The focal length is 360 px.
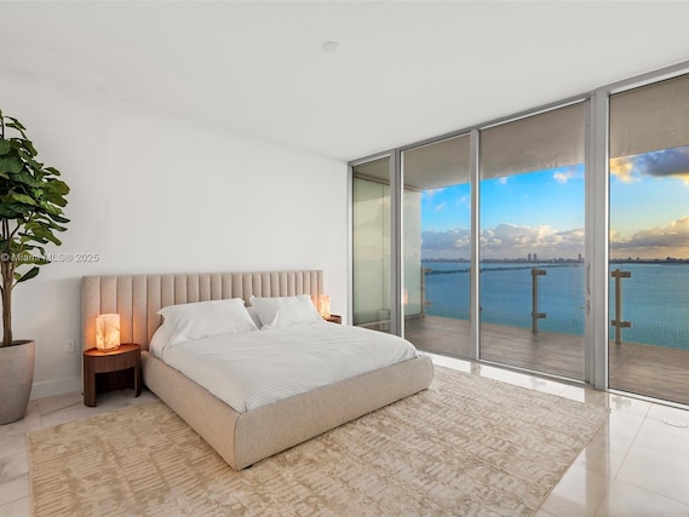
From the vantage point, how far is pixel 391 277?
524cm

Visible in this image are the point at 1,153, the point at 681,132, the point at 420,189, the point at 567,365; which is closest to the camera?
the point at 1,153

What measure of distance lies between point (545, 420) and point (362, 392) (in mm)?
1386

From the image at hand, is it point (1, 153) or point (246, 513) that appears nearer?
point (246, 513)

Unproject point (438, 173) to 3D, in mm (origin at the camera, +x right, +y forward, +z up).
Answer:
(1243, 4805, 1125)

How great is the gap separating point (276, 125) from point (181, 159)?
1.15m

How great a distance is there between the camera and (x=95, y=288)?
3.18 metres

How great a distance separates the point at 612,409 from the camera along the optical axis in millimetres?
2975

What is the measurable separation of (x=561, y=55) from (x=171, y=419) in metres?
4.12

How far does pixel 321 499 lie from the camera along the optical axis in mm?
1836

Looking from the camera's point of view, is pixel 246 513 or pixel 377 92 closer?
pixel 246 513

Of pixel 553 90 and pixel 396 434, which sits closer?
pixel 396 434

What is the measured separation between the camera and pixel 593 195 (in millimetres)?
3460

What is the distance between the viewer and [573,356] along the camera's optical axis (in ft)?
12.2

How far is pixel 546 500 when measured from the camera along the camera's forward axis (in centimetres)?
188

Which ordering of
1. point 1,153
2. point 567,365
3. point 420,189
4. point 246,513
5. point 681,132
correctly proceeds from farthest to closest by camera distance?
1. point 420,189
2. point 567,365
3. point 681,132
4. point 1,153
5. point 246,513

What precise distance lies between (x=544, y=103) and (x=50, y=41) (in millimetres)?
4361

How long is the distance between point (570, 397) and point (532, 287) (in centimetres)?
120

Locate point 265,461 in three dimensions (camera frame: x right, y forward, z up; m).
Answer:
(-0.48, 2.16, -1.24)

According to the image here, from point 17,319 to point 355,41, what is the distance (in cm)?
357

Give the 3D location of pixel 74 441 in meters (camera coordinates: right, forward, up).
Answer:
(-1.82, 2.33, -1.23)

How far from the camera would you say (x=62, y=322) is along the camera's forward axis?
10.3ft

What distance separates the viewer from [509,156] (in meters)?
4.12
